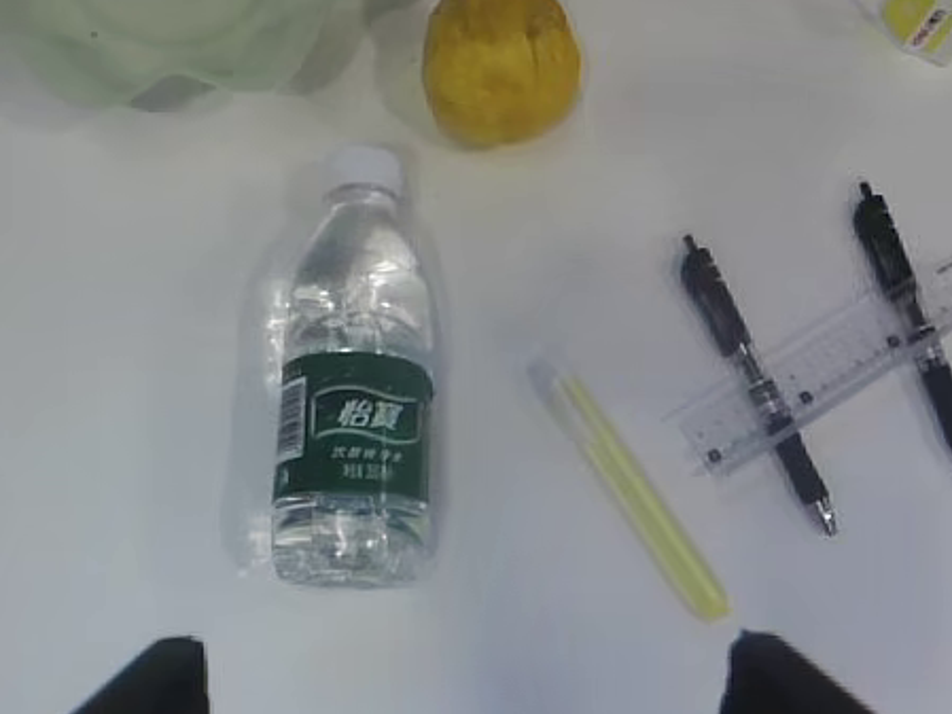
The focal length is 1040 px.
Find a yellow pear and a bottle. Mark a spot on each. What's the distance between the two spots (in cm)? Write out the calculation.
Yellow pear: pixel (503, 58), depth ≈ 42.9 cm
Bottle: pixel (357, 344), depth ≈ 39.5 cm
Difference across the image ≈ 13.3 cm
Depth difference = 42.9 - 39.5 = 3.4 cm
Distance = √(difference across the image² + depth difference²) = √(13.3² + 3.4²) = 13.7 cm
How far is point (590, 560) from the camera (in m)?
0.440
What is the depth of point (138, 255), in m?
0.454
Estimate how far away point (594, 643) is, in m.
0.432
